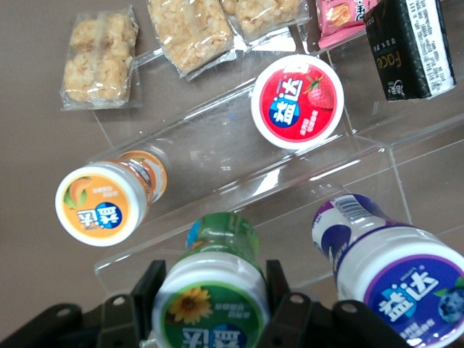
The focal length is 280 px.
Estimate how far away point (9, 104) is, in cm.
33.7
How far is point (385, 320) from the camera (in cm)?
12.0
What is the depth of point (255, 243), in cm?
19.2
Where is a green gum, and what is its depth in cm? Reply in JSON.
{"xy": [212, 293], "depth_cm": 11.8}
